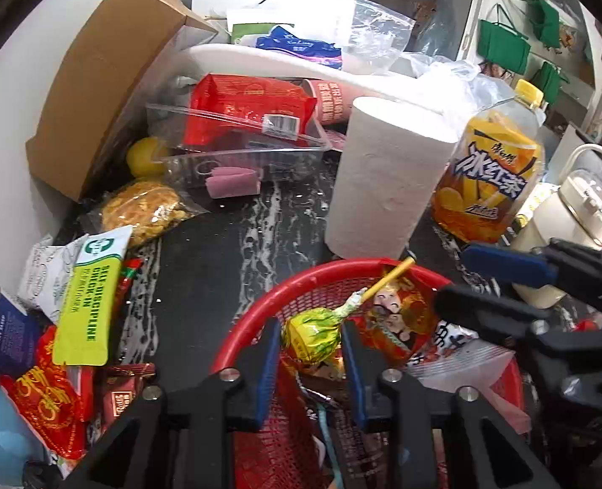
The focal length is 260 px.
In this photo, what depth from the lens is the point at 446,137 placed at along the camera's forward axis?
138mm

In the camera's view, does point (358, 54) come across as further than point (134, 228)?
Yes

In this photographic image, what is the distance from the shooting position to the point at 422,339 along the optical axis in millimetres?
126

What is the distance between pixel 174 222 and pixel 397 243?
0.205 metres

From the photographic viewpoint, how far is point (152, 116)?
214 mm

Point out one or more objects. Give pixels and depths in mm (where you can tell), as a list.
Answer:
- paper towel roll (381,181): 163 mm
- clear tray (242,152)
- yellow stick (390,278): 128 mm
- red mesh basket (242,333)
- lollipop (309,333): 106 mm
- iced tea bottle (487,173): 200 mm

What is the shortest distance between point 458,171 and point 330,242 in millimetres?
155

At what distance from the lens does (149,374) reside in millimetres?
137

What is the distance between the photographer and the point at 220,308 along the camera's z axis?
0.186 m

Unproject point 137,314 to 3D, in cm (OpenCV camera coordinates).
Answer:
(-13.1, 5.4, 17.1)

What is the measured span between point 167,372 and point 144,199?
0.163 m

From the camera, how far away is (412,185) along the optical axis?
0.520 ft

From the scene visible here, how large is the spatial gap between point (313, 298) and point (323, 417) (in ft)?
0.225

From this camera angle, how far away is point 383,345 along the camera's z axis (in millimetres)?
136

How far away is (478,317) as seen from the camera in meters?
0.081

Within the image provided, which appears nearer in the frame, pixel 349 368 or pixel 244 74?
pixel 349 368

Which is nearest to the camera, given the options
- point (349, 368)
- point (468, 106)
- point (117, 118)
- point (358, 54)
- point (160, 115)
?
point (349, 368)

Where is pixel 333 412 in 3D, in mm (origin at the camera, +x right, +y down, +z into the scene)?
(14, 73, 96)
